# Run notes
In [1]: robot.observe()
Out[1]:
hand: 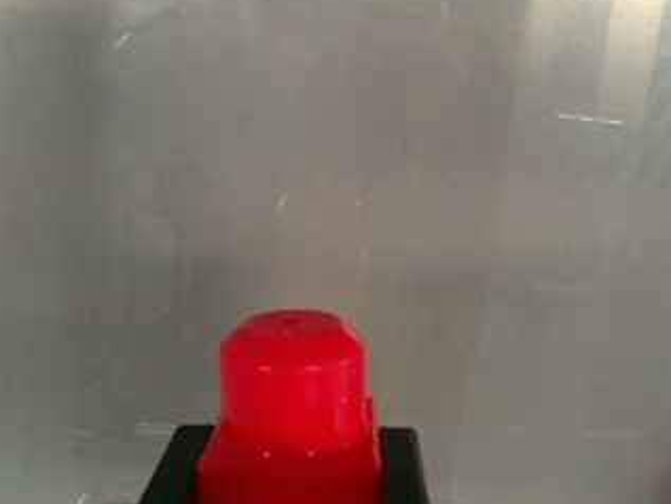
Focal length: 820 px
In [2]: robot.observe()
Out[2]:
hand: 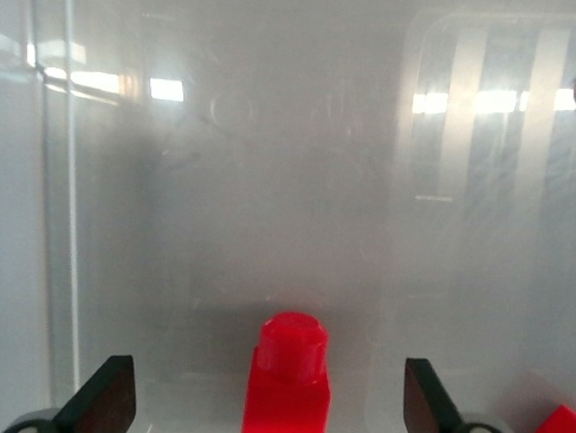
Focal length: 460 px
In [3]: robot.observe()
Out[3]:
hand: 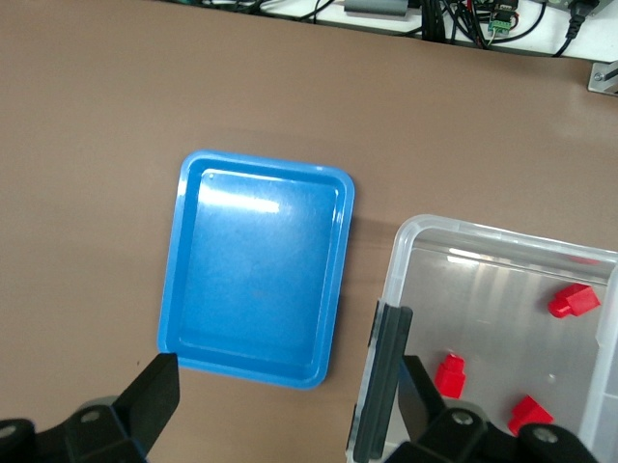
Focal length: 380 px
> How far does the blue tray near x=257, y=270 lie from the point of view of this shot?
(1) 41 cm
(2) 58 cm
(2)
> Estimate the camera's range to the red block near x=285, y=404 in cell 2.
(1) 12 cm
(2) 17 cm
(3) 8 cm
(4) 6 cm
(2)
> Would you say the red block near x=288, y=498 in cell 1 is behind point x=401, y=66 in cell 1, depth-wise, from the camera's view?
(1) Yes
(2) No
(2)
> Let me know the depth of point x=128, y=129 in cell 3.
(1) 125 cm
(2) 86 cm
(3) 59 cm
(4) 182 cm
(3)
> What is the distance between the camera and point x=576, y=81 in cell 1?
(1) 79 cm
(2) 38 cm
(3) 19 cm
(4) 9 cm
(3)
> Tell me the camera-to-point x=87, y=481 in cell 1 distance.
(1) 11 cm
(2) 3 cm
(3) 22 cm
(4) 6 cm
(3)
